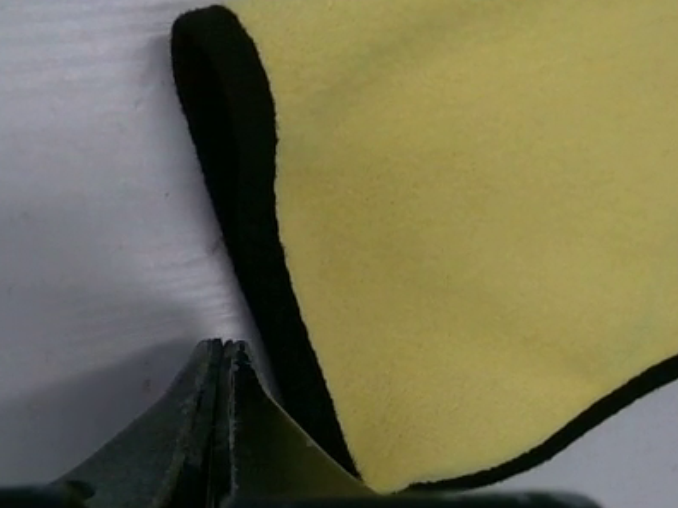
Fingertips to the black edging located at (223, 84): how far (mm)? ~59mm.
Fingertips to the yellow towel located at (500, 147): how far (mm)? ~99mm.
